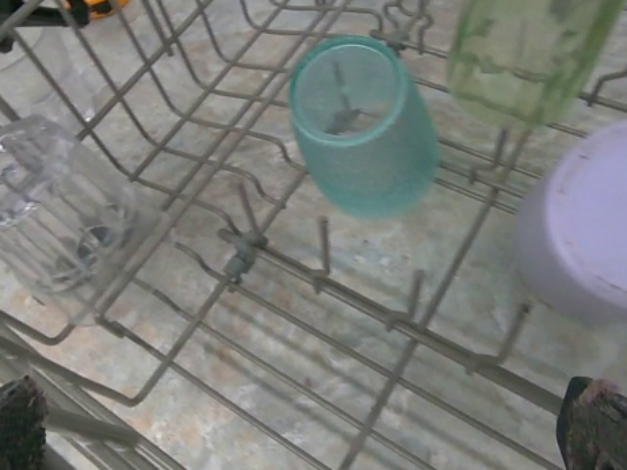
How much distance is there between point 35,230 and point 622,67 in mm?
401

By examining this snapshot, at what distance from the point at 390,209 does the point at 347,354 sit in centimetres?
8.7

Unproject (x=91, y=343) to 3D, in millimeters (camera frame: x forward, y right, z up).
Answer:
(334, -142, -69)

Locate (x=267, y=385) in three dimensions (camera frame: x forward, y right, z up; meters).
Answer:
(0.308, -0.027, -0.086)

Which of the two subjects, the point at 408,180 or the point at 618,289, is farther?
the point at 408,180

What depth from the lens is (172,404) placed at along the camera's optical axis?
309mm

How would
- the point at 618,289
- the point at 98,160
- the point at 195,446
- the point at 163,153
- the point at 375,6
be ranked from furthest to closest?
the point at 375,6 → the point at 163,153 → the point at 195,446 → the point at 98,160 → the point at 618,289

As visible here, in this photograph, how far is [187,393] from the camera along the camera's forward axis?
1.020 ft

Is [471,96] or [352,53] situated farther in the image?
[471,96]

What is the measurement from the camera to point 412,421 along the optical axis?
28.8 cm

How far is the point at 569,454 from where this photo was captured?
0.095 m

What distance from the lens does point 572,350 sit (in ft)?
0.968

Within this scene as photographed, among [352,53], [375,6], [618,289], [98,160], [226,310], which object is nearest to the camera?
[618,289]

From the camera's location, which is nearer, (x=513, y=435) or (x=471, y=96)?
(x=513, y=435)

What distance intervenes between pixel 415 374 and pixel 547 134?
0.189m

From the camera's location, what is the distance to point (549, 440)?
27.5cm

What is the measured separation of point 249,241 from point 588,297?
0.637ft

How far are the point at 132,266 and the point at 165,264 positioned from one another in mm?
72

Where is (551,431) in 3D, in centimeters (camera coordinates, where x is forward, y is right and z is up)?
(27.7, 12.1, -10.0)

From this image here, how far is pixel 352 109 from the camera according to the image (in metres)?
0.241

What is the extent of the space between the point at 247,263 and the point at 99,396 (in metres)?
0.119

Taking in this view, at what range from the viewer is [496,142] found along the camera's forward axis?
1.197 feet

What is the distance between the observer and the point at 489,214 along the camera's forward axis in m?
0.342
